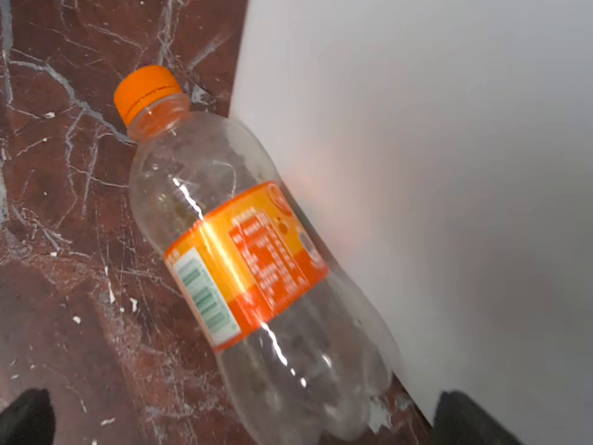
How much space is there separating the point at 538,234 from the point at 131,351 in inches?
6.41

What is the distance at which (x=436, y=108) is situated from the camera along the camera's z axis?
93 millimetres

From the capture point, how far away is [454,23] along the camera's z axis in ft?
0.254

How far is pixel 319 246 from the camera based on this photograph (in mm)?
186

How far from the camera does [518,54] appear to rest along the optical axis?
72mm

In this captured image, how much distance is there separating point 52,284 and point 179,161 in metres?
0.087

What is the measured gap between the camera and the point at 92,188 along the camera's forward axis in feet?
0.634

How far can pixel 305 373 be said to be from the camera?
0.489 feet

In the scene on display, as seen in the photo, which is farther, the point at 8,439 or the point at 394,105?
the point at 394,105

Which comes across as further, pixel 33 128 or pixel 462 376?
pixel 33 128

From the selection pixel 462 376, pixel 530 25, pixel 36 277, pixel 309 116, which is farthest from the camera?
pixel 36 277

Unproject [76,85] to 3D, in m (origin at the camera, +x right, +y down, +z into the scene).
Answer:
(-0.119, -0.069, 0.201)

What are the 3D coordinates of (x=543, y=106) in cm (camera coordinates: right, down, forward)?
(4.1, -1.9, 7.5)

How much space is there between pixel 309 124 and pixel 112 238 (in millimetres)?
114

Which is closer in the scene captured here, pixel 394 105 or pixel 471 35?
pixel 471 35

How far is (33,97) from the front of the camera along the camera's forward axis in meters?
0.193

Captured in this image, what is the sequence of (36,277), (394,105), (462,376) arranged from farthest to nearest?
(36,277), (462,376), (394,105)

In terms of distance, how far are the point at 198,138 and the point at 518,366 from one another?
0.124 meters

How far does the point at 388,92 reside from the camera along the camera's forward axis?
101 millimetres

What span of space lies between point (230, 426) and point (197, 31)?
0.196 metres

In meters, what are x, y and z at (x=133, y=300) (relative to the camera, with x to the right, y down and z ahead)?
(-0.078, 0.034, 0.189)

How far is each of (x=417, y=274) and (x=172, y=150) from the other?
98 millimetres

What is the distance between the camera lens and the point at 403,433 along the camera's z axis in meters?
0.213
